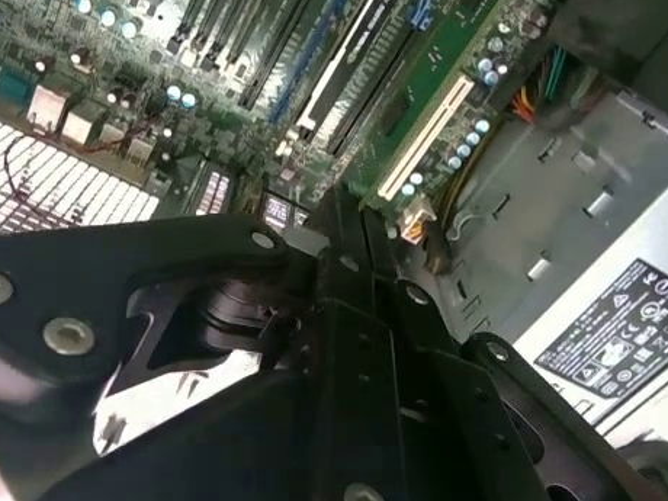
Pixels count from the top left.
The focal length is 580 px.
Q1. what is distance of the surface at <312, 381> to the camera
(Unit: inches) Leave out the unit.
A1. 3.4

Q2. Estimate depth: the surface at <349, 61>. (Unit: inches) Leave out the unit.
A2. 10.4

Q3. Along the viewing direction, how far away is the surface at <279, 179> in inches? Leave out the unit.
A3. 14.6

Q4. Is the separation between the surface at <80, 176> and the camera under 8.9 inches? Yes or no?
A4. No

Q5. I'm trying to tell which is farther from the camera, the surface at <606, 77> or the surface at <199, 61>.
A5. surface at <199, 61>

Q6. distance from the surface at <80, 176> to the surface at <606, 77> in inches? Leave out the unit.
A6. 10.4

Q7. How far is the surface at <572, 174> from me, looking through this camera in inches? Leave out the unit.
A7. 10.8

